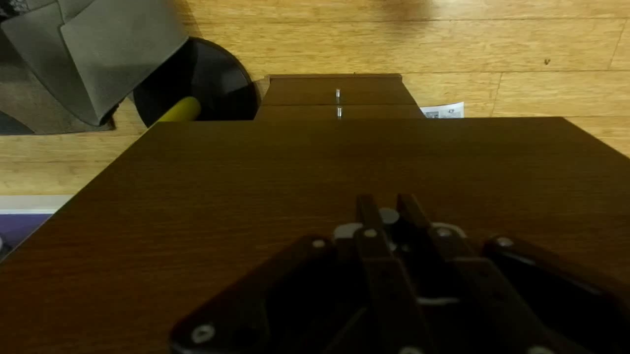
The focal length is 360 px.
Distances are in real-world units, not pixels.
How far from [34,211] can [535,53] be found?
1.64m

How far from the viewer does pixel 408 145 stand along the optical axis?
0.869 feet

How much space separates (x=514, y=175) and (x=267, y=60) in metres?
0.90

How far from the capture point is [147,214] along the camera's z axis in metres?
0.20

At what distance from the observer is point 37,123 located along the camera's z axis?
112.0cm

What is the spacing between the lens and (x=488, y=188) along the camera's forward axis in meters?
0.21

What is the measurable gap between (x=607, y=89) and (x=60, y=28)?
4.763 feet

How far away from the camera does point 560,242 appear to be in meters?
0.17

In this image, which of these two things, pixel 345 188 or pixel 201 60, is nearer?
pixel 345 188

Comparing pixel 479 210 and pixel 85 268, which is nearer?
pixel 85 268

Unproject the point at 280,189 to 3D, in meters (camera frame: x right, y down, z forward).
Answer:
(-0.022, 0.007, 0.216)

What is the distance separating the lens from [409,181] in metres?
0.22

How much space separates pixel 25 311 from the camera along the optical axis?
0.465 ft

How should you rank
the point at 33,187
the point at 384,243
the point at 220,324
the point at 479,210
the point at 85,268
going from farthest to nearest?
the point at 33,187
the point at 479,210
the point at 85,268
the point at 384,243
the point at 220,324

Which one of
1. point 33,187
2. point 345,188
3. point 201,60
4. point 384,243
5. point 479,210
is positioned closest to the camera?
point 384,243

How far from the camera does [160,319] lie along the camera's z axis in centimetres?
13.6

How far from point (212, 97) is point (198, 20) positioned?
20.4 cm

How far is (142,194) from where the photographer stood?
215 mm

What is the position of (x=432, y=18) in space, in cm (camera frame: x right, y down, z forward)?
(30.7, -42.6, 96.5)

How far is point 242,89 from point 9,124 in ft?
2.49

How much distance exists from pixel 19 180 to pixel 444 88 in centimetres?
144.0

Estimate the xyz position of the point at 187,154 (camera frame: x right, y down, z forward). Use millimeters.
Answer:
(-94, -17, 261)

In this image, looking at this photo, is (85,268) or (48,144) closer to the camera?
(85,268)
